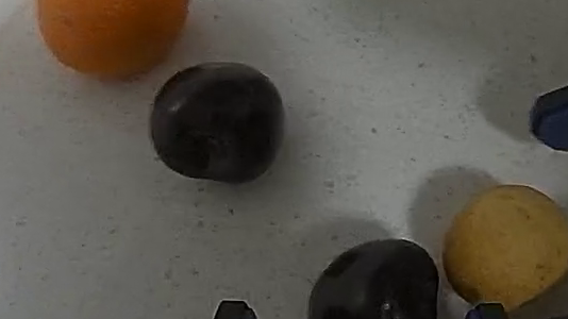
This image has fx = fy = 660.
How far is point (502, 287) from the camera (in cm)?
12.5
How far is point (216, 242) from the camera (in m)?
0.150
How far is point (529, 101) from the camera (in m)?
0.168
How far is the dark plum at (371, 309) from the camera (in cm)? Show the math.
Physical size: about 2.5 cm
Endpoints: (307, 310), (437, 308)
Size in pixels = sqrt((437 - 307)^2 + (310 - 308)^2) = 130 px
Distance = focal length * physical size / size in pixels = 660 * 2.5 / 130 = 12.7 cm
